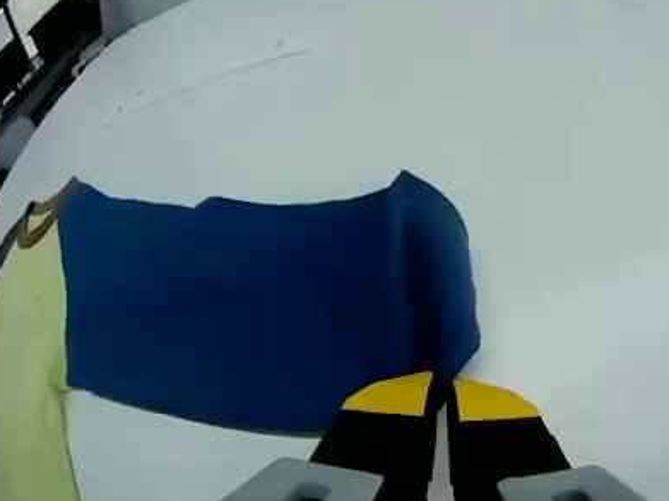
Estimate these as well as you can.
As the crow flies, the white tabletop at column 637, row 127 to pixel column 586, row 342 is 6.0 inches.
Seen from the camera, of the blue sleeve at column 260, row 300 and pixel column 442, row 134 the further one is pixel column 442, row 134.
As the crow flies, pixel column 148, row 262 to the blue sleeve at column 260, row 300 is 3.6 inches.
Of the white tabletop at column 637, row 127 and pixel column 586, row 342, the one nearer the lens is pixel column 586, row 342.
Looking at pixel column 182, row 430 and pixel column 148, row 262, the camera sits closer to pixel column 182, row 430.
